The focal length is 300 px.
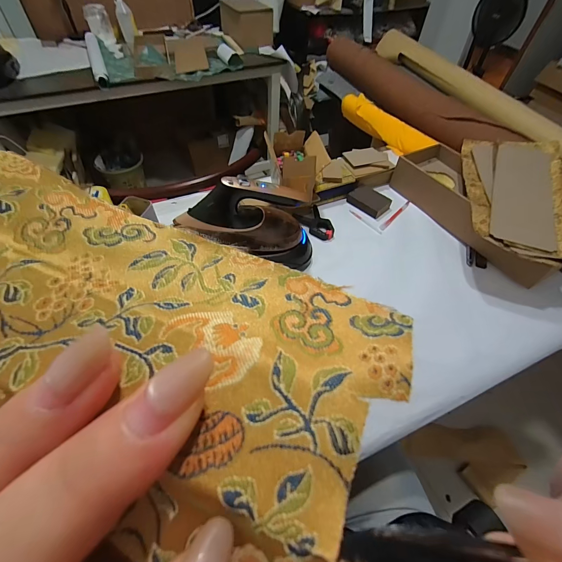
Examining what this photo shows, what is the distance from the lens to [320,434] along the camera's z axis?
6.5 cm

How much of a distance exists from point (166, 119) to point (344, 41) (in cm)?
129.3

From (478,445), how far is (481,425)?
0.139m

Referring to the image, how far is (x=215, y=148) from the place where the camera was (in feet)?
6.651

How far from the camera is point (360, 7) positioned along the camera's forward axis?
190.0 cm

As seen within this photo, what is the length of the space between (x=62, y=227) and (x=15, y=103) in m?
1.561

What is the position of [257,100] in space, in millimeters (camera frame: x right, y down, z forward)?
(-139, -1078, 1791)

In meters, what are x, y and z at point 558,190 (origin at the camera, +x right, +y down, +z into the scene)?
(0.625, -0.205, 0.677)

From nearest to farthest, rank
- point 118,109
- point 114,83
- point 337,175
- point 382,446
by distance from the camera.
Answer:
point 382,446
point 337,175
point 114,83
point 118,109

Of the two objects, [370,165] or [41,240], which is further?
[370,165]

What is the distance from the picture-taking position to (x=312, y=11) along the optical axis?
182.3cm

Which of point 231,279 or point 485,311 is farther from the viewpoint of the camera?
point 485,311

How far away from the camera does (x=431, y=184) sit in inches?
28.78

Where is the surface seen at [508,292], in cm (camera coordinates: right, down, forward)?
(48.6, 2.5, 64.3)

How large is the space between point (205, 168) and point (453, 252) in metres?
1.797

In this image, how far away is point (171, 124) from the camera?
2078 mm

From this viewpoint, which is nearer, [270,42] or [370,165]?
[370,165]

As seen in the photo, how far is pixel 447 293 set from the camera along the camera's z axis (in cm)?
61.9

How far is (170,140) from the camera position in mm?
2138

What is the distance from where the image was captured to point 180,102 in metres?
2.026

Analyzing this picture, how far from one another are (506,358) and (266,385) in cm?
65.8

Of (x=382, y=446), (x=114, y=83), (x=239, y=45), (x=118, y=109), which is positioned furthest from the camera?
(x=118, y=109)

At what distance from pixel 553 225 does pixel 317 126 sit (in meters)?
1.832
